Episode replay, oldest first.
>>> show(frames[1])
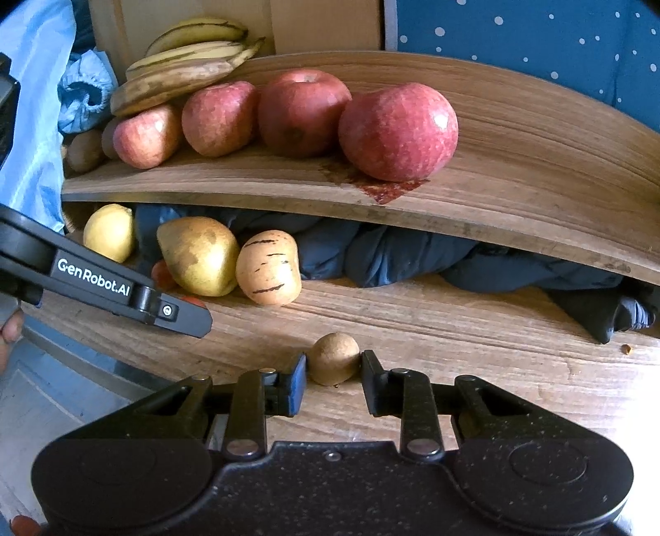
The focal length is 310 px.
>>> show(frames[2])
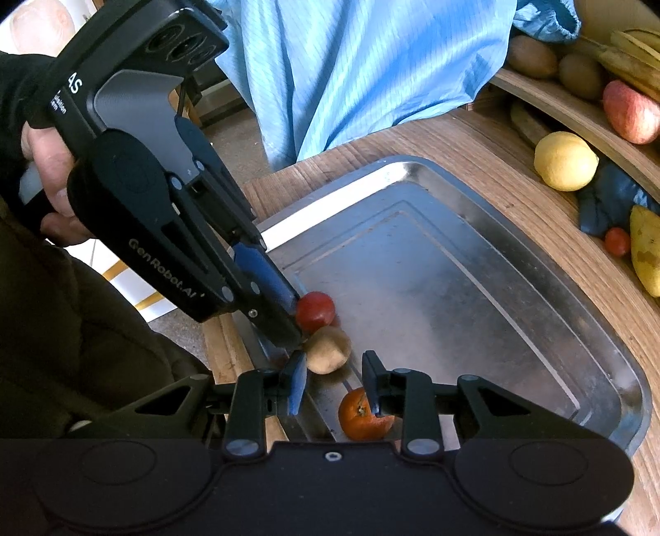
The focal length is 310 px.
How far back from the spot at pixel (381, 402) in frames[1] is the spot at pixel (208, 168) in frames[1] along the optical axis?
11.1 centimetres
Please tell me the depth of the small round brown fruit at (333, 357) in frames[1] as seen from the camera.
14.0 centimetres
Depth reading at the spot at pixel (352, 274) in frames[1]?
20.8 centimetres
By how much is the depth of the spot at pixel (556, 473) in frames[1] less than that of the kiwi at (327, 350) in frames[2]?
10.4 centimetres
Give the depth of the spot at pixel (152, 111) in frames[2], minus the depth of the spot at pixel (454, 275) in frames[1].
-9.2 centimetres
